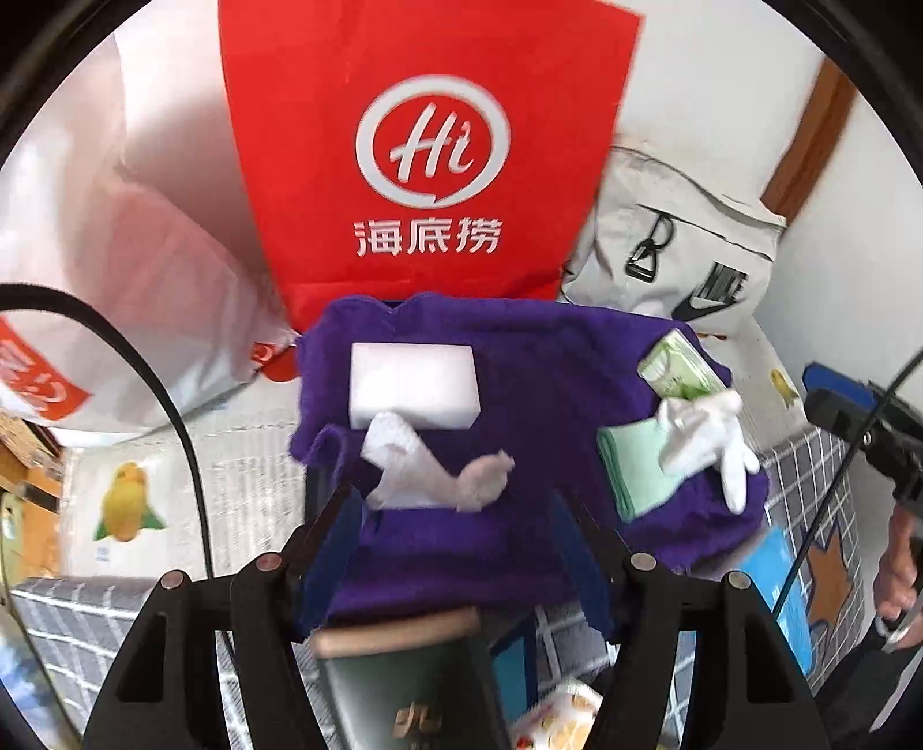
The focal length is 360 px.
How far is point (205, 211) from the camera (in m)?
0.199
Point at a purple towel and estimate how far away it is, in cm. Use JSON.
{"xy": [559, 376], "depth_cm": 27.0}
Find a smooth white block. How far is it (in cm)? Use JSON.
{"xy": [427, 383], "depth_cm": 21.6}
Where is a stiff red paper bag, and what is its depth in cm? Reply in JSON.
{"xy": [418, 147], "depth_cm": 15.6}
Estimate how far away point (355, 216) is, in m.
0.190
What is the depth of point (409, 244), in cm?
21.5
